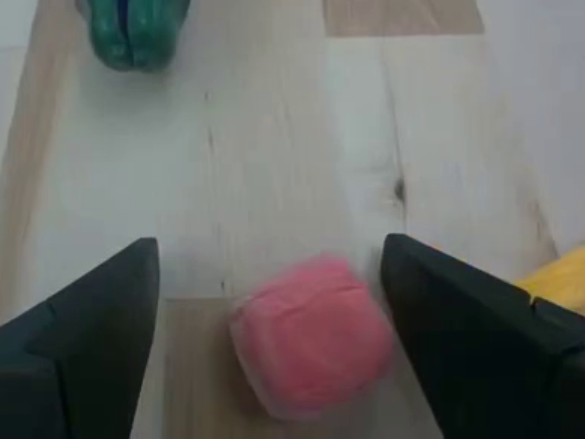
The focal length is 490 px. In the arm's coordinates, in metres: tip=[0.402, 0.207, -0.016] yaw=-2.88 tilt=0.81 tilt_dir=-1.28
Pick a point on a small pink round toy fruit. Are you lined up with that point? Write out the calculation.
Small pink round toy fruit: pixel (312, 334)
Going straight down, the gripper lands at: (272, 258)
Offset right in the image ≈ 0.004 m
Offset up in the image ≈ -0.020 m
Image right, in the arm's axes = (cos(yaw), sin(yaw)) = (cos(-2.88), sin(-2.88)) = (-0.966, -0.259)
Image up, in the arm's axes = (-sin(yaw), cos(yaw)) = (0.259, -0.966)
Move = offset right * image right + offset up * image up = 0.004 * (-0.966, -0.259) + (-0.020) * (0.259, -0.966) = (-0.009, 0.018) m
Target = tip + move = (0.402, 0.207) + (-0.009, 0.018) = (0.393, 0.225) m
Distance to move = sqrt((-0.009)^2 + 0.018^2) = 0.02012 m
Lined up (within 0.02 m)? 0.02012 >= 0.02, so no
